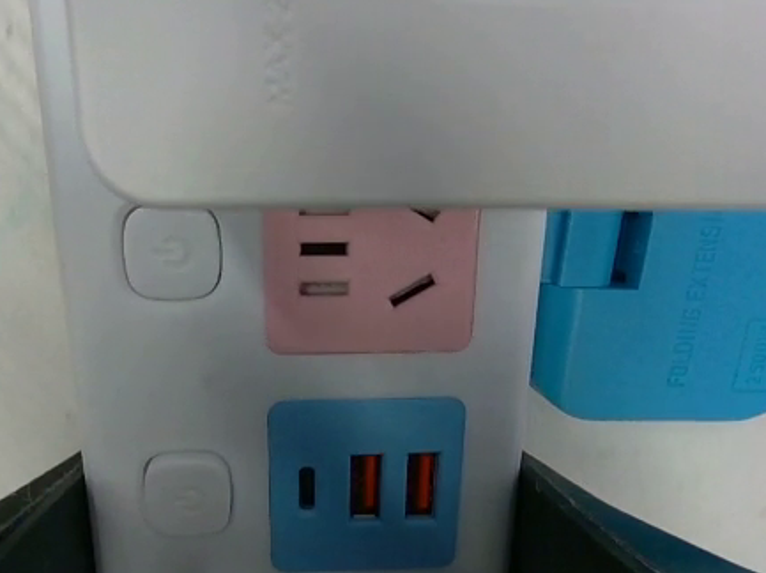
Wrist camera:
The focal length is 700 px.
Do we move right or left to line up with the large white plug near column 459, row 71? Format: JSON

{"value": "right"}

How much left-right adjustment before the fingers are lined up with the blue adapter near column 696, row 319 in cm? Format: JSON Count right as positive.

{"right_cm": 7.1}

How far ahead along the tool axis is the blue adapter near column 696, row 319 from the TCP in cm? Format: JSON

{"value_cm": 0.8}

